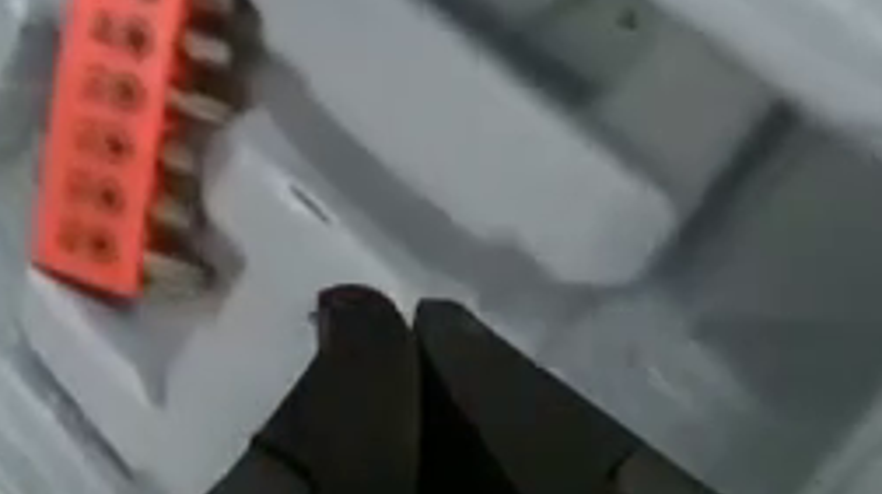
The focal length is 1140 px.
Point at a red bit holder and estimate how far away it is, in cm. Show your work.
Position in the image: (113, 229)
Edges: (55, 100), (207, 123)
Size in pixels = √((207 − 55)² + (123 − 100)²) = 154 px
Actual size ≈ 2.4 cm
Distance = focal length × actual size / size in pixels = 1140 × 2.4 / 154 = 17.8 cm
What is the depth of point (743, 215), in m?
0.126
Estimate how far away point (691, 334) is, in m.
0.131
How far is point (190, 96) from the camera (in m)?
0.166
